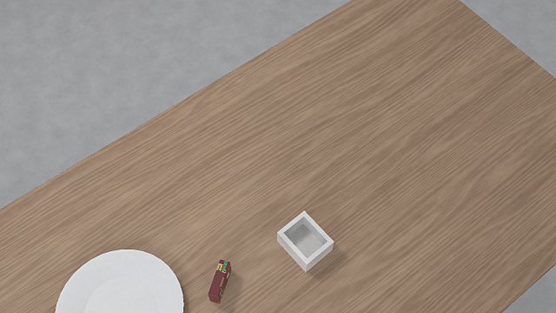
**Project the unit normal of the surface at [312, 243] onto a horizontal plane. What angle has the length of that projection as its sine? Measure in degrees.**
0 deg.

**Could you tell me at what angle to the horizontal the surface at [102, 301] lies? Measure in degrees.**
0 deg.

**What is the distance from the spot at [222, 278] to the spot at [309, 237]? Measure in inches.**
7 inches.

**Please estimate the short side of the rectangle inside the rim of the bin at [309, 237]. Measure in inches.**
2 inches.

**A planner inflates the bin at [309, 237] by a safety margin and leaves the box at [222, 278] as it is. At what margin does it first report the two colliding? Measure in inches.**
4 inches.

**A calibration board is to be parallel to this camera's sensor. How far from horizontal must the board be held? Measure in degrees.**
29 deg.

